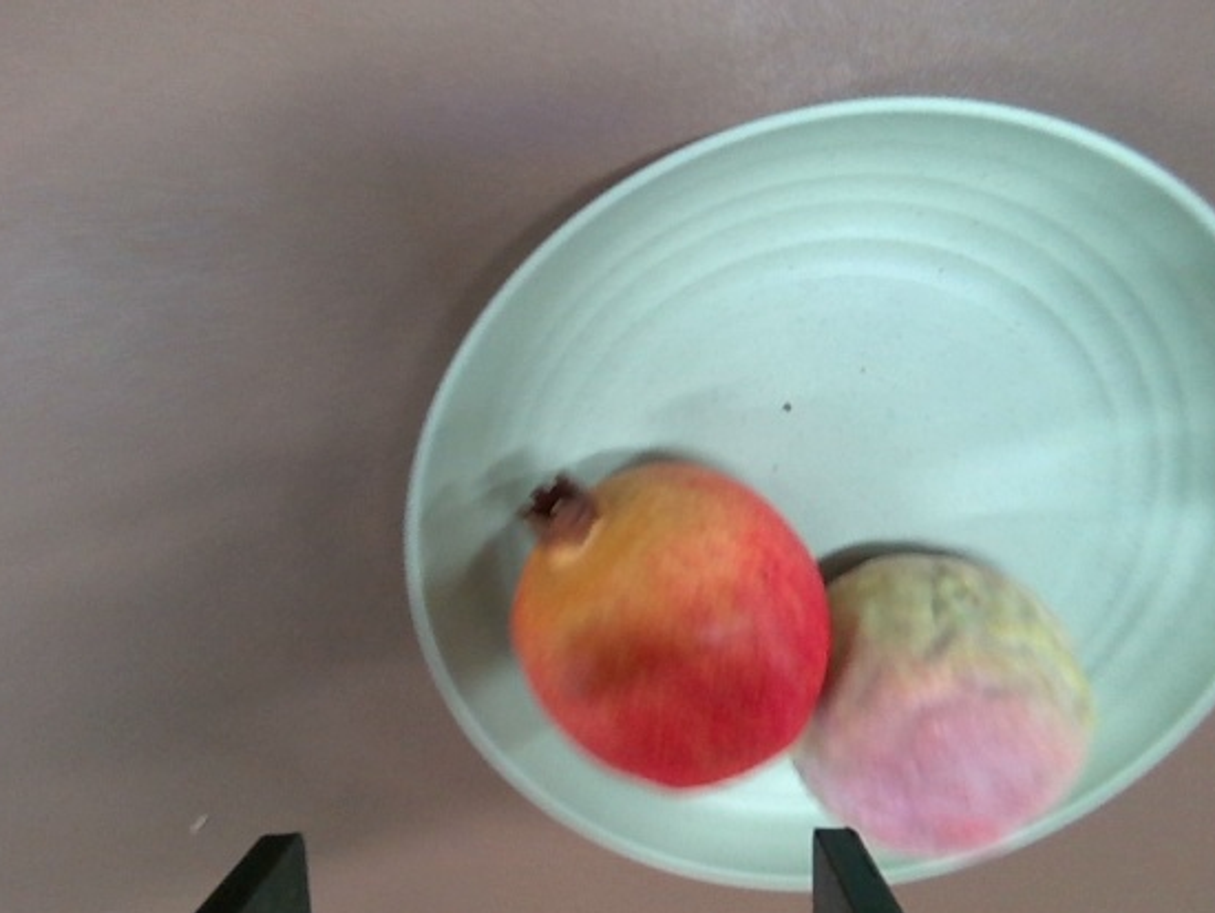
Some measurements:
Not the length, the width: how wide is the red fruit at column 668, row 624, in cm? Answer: 7.7
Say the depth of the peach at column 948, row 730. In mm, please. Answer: 206
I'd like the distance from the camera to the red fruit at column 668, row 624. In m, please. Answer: 0.193
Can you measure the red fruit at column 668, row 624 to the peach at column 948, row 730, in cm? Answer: 7.5
